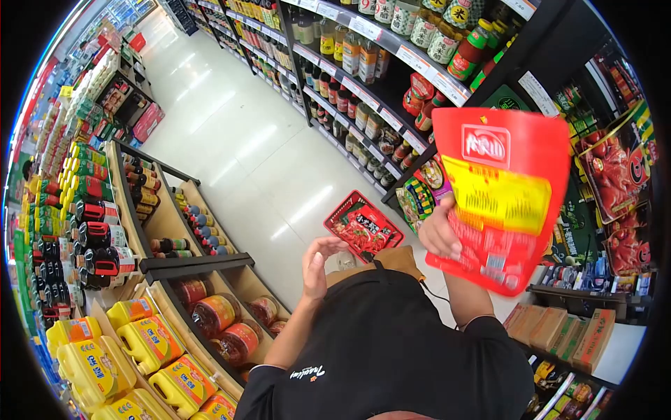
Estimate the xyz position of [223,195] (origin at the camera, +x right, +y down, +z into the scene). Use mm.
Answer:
(-823, -123, 1458)

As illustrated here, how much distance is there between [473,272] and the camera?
0.254 meters

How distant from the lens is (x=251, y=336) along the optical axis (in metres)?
0.691

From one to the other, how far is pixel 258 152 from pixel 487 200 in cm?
158.1

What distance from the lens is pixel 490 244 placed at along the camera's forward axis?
0.198 m

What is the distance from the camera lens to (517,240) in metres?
0.166

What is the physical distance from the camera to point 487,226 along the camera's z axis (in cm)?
19.1

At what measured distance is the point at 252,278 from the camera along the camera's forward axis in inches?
48.49

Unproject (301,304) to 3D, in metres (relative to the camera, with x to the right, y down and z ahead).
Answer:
(-0.066, 0.186, 0.402)

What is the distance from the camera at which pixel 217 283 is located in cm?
84.5

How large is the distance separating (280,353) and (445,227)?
1.293 feet

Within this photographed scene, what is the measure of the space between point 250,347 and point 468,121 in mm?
881

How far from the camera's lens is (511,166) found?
0.140 meters

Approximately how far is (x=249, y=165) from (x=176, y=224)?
2.521 feet

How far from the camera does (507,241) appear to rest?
0.582ft

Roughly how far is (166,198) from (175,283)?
51.5cm

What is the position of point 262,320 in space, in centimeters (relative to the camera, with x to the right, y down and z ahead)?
(-34.9, 52.4, 90.8)

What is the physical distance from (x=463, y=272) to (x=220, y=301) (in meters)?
0.824
